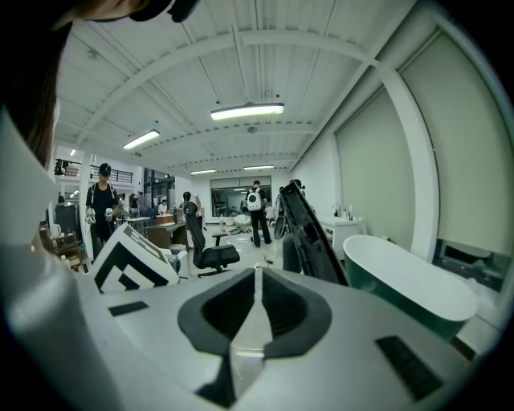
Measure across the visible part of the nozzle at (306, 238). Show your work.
Physical size ≈ 4.8 cm
Endpoints: (295, 244), (324, 231)
Size in pixels = √((324 - 295)² + (244 - 231)²) = 32 px
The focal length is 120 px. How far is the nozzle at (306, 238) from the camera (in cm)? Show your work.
Distance from the camera = focal length · physical size / size in pixels = 120 · 4.8 / 32 = 18.0 cm
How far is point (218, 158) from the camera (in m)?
4.33
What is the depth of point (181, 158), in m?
3.83
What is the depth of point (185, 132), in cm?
238.7
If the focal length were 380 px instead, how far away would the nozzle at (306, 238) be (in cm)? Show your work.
Distance from the camera = focal length · physical size / size in pixels = 380 · 4.8 / 32 = 57.0 cm
